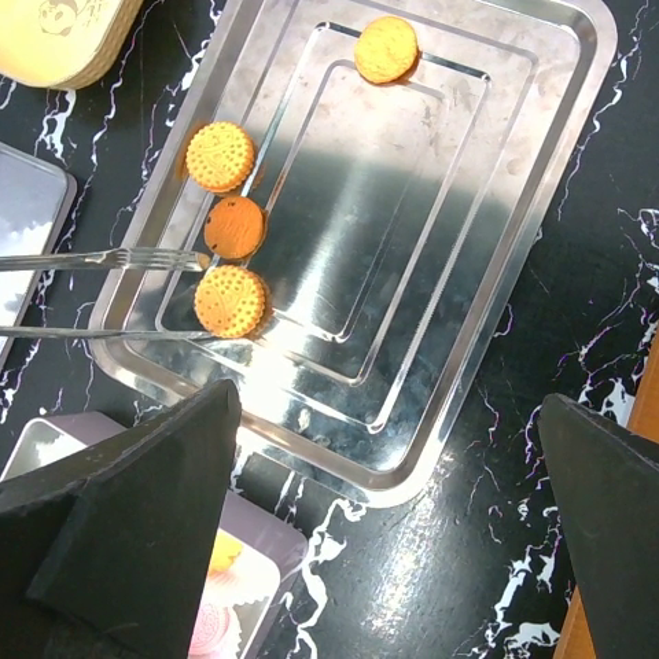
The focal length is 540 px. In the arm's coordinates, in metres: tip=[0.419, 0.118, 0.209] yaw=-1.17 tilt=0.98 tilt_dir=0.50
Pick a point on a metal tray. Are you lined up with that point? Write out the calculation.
Metal tray: at (404, 195)
Going straight down, the gripper lands at: (436, 398)
Error right in the picture ≈ -0.018 m
Error up in the picture ≈ 0.131 m
Picture right, in the arm's axes = (cos(yaw), sin(yaw)) = (cos(-1.17), sin(-1.17)) = (0.390, -0.921)
Picture up, in the arm's axes = (-sin(yaw), cos(yaw)) = (0.921, 0.390)
Move = error right × picture right + error up × picture up = -0.018 × (0.390, -0.921) + 0.131 × (0.921, 0.390) = (0.114, 0.068) m
Goal = tip + move = (0.419, 0.118) + (0.114, 0.068) = (0.533, 0.186) m
Length of the move = √(0.114² + 0.068²) = 0.133 m
Lined up (within 0.02 m)? 0.133 ≥ 0.02, so no
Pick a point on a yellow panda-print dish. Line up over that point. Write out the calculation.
Yellow panda-print dish: at (56, 44)
Going straight down, the gripper lands at: (436, 398)
Error right in the picture ≈ -0.279 m
Error up in the picture ≈ 0.266 m
Picture right, in the arm's axes = (cos(yaw), sin(yaw)) = (cos(-1.17), sin(-1.17)) = (0.390, -0.921)
Picture up, in the arm's axes = (-sin(yaw), cos(yaw)) = (0.921, 0.390)
Move = error right × picture right + error up × picture up = -0.279 × (0.390, -0.921) + 0.266 × (0.921, 0.390) = (0.136, 0.361) m
Goal = tip + move = (0.419, 0.118) + (0.136, 0.361) = (0.555, 0.479) m
Length of the move = √(0.136² + 0.361²) = 0.386 m
Lined up before moving (within 0.02 m)? 0.386 ≥ 0.02, so no
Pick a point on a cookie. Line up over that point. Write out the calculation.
Cookie: at (386, 51)
Going straight down, the gripper lands at: (436, 398)
Error right in the picture ≈ -0.027 m
Error up in the picture ≈ 0.226 m
Picture right, in the arm's axes = (cos(yaw), sin(yaw)) = (cos(-1.17), sin(-1.17)) = (0.390, -0.921)
Picture up, in the arm's axes = (-sin(yaw), cos(yaw)) = (0.921, 0.390)
Move = error right × picture right + error up × picture up = -0.027 × (0.390, -0.921) + 0.226 × (0.921, 0.390) = (0.198, 0.113) m
Goal = tip + move = (0.419, 0.118) + (0.198, 0.113) = (0.617, 0.231) m
Length of the move = √(0.198² + 0.113²) = 0.228 m
Lined up before moving (within 0.02 m)? 0.228 ≥ 0.02, so no
